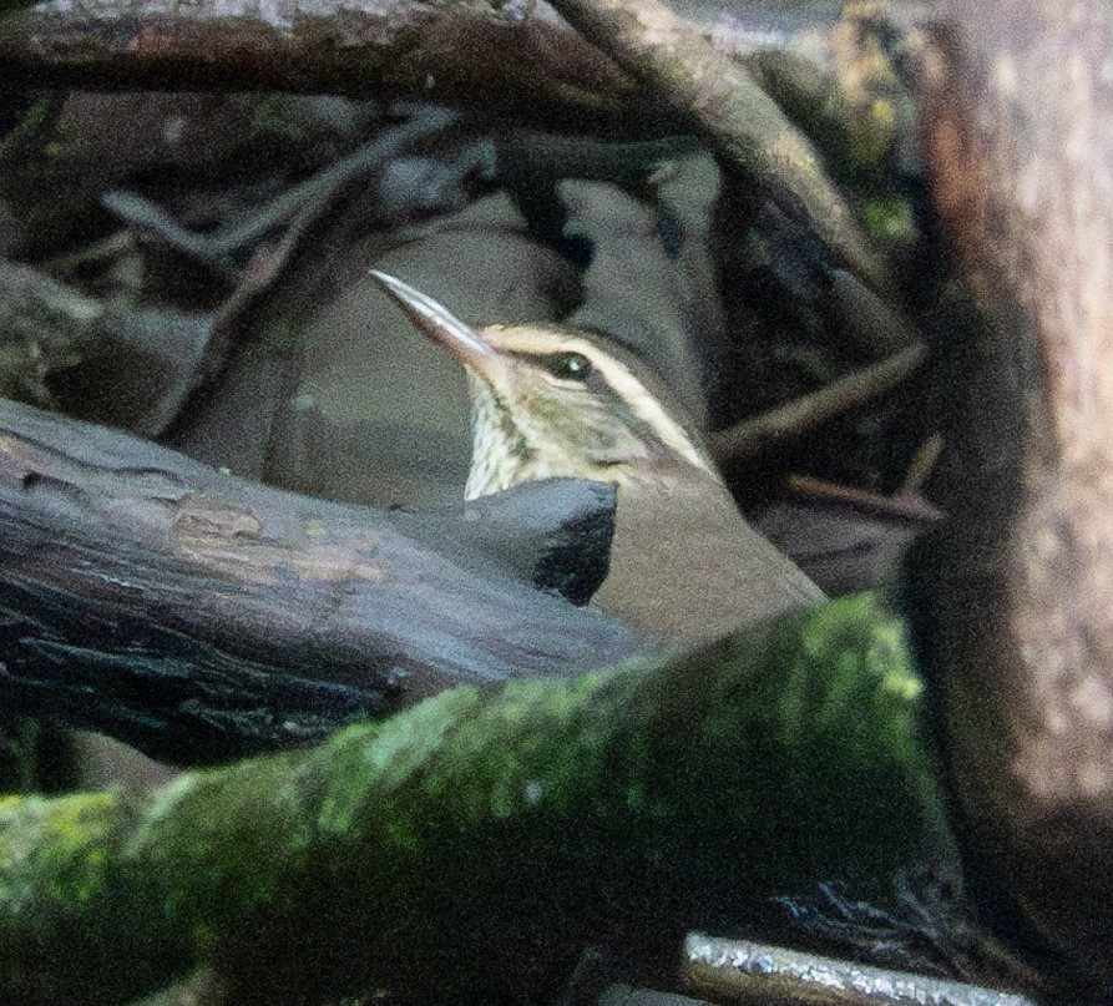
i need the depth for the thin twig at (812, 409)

24.3 cm

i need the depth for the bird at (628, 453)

24.0 cm

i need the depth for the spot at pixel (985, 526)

19.7 cm

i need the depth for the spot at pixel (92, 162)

26.8 cm

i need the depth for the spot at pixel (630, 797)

15.2 cm

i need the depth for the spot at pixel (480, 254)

26.6 cm

